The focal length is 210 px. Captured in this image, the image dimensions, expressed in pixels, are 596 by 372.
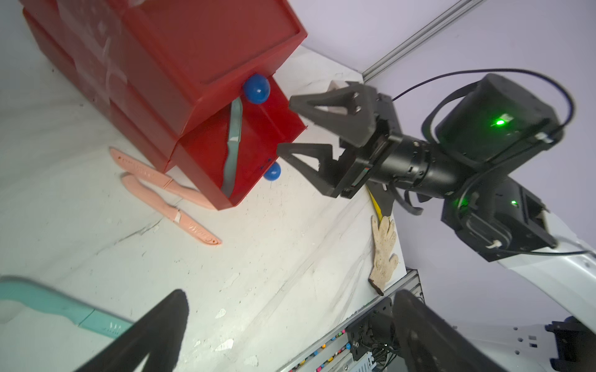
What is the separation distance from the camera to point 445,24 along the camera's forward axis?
2.119 ft

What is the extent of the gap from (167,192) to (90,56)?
0.600 feet

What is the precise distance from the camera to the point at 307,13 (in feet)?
1.826

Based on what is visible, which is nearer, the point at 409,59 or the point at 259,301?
the point at 259,301

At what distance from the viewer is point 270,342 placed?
380mm

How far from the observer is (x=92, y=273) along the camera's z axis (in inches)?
10.37

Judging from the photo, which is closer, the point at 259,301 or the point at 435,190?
the point at 435,190

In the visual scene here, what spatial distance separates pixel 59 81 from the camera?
0.283m

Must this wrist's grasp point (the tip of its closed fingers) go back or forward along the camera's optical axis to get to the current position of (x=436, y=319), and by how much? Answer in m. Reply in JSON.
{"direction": "back", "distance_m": 0.021}

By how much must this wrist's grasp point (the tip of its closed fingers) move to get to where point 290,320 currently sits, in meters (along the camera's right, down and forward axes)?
(-0.007, 0.203, 0.317)

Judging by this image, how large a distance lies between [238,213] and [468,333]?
470 mm

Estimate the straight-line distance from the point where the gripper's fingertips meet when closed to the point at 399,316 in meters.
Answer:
0.047

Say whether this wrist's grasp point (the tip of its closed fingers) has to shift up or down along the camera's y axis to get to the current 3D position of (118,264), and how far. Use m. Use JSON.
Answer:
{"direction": "down", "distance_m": 0.051}

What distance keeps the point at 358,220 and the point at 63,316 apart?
1.924 ft

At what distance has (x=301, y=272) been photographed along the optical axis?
453 millimetres

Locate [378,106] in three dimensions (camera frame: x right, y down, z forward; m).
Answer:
(0.082, -0.069, 0.202)

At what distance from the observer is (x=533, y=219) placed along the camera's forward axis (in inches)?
8.34

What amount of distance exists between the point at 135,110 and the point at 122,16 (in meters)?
0.102

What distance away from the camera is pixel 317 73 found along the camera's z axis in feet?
2.089

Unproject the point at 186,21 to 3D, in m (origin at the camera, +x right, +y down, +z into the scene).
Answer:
(-0.087, -0.123, 0.170)

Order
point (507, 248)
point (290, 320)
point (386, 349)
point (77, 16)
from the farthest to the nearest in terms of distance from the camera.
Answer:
point (386, 349), point (290, 320), point (507, 248), point (77, 16)

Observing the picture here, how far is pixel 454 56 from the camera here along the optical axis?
2.094ft

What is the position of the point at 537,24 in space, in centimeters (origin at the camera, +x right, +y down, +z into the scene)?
(60.1, -36.7, 51.4)

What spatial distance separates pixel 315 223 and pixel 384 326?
287 millimetres

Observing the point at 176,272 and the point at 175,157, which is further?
the point at 176,272

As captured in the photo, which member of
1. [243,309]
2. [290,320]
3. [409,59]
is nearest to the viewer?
[243,309]

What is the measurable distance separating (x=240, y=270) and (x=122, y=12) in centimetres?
34.6
